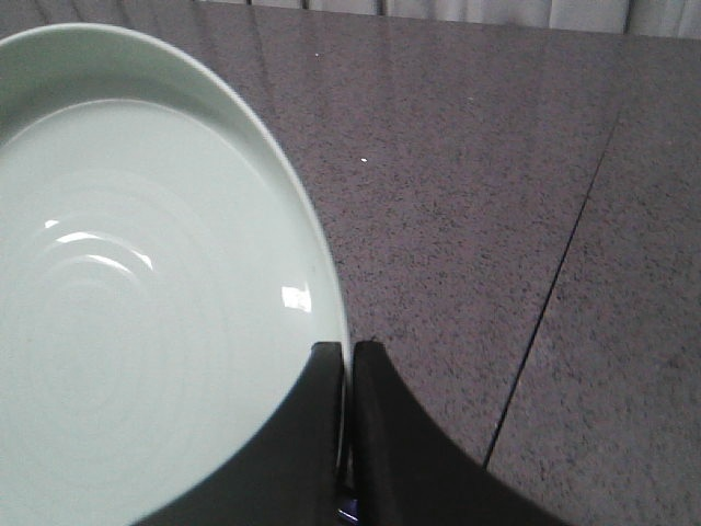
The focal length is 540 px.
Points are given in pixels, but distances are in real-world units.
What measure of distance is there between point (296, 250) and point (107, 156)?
6.8cm

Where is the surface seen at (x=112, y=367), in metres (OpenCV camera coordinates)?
(-0.069, 0.036, 0.155)

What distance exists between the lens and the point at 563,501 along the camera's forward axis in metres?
0.28

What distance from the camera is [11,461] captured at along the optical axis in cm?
15.5

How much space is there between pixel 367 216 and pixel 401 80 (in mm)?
266

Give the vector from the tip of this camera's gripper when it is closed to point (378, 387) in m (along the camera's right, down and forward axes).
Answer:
(0.004, -0.005, -0.028)

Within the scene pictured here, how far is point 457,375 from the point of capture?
1.124 feet

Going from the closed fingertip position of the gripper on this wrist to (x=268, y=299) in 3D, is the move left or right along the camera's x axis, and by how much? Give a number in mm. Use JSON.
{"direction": "left", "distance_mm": 24}

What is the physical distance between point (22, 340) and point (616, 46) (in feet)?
2.40

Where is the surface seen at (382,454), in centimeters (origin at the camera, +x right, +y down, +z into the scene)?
(0.4, 2.9, 7.3)

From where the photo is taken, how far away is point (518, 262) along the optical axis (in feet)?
1.38

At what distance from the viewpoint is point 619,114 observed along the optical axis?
57.4 centimetres

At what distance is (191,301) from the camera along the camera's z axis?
15.4 centimetres

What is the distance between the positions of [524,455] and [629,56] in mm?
562

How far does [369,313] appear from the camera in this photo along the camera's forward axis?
39.0 cm

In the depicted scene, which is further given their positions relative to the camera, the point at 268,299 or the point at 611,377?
the point at 611,377

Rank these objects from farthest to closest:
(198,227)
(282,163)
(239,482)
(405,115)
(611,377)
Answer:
(405,115), (611,377), (198,227), (282,163), (239,482)

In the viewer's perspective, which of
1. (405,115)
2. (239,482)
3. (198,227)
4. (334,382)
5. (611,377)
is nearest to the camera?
(239,482)

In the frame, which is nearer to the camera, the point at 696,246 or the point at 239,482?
the point at 239,482

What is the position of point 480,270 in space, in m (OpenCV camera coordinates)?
(0.099, 0.021, 0.416)

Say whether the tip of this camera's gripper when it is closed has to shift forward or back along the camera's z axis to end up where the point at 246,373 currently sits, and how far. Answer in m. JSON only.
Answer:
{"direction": "forward", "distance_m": 0.028}

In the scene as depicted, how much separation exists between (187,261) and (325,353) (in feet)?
0.22

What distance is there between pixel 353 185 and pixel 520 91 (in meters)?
0.26

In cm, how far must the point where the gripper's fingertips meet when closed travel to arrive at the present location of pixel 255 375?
3.8

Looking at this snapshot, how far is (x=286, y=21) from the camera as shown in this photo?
0.85 metres

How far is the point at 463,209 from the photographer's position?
469mm
